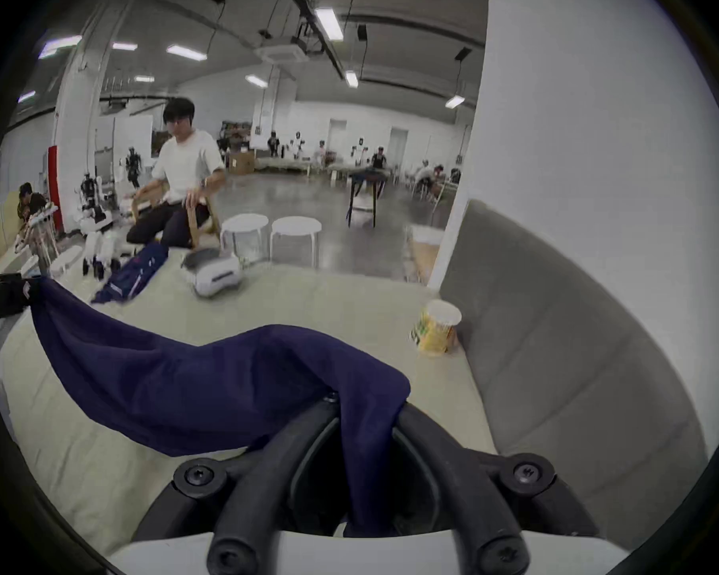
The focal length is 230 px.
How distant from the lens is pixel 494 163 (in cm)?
66.9

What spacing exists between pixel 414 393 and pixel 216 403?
1.450 feet

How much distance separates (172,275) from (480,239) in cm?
106.1

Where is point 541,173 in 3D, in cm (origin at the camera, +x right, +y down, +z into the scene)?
(45.8, -28.6, 39.7)

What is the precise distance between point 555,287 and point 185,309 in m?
0.898

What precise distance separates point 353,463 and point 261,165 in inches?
295.43

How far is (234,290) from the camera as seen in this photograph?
0.665 meters

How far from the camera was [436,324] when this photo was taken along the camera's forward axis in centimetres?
53.7

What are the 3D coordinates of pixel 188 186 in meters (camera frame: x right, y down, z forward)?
(-1.049, -0.607, 1.031)

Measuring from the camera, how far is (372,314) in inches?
26.86

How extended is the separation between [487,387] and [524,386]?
0.129 metres

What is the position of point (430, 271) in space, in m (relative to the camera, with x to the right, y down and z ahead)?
(0.662, -0.147, 2.035)

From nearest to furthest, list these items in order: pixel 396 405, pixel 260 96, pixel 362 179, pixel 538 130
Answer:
1. pixel 396 405
2. pixel 538 130
3. pixel 362 179
4. pixel 260 96

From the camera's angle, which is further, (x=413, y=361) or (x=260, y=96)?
(x=260, y=96)

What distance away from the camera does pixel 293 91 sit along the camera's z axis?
4.862m

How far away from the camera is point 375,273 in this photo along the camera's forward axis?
80.38 inches

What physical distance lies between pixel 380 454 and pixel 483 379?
0.514m

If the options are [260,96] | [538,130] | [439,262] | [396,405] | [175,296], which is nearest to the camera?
[396,405]

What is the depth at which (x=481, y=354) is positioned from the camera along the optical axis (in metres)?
0.499

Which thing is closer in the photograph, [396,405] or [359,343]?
[396,405]

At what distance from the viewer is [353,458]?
0.073m

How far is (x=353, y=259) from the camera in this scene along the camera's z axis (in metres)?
2.218
